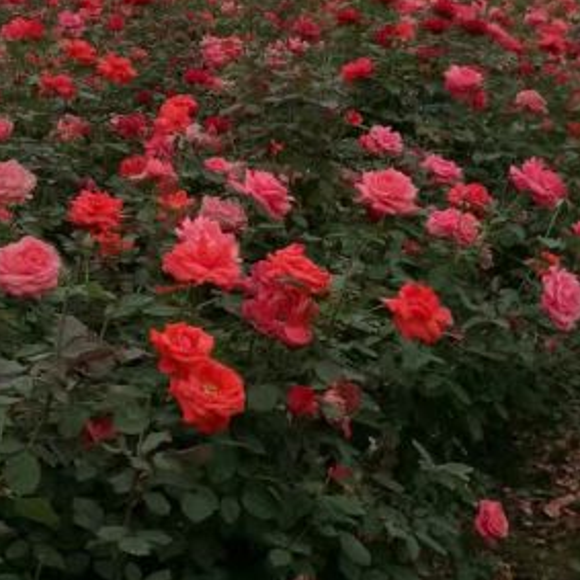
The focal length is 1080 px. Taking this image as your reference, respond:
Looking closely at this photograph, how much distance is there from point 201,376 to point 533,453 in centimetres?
257

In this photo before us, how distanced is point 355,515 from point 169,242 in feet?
2.21

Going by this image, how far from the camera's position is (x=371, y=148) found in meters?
2.92

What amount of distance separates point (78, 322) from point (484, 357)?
4.34ft

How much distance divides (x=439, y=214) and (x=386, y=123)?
169 cm

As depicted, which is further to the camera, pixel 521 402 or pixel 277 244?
pixel 521 402

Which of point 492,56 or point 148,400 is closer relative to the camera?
point 148,400

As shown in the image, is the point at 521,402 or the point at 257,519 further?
the point at 521,402

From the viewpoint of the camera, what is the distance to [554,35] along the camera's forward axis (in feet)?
14.1

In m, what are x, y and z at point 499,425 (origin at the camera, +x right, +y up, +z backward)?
(0.66, -0.42, -3.39)

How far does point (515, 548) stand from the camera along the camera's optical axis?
128 inches

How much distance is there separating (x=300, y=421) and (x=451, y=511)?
0.60m

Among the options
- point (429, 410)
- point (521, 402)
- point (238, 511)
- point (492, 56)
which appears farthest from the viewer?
point (492, 56)

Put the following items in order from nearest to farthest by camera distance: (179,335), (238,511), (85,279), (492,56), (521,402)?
(179,335) → (238,511) → (85,279) → (521,402) → (492,56)

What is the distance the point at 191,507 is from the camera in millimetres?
1614

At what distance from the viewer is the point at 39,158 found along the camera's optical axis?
296 cm

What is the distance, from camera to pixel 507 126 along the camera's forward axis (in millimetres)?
4245

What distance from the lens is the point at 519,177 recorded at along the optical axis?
2742 mm

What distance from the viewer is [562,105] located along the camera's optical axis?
4692 millimetres

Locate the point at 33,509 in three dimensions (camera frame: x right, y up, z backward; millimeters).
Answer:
(-349, -299, -1469)

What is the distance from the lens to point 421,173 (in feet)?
10.3

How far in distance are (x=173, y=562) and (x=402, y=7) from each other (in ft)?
10.8

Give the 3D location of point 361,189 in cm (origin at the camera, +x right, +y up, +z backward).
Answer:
(15, 21, -228)
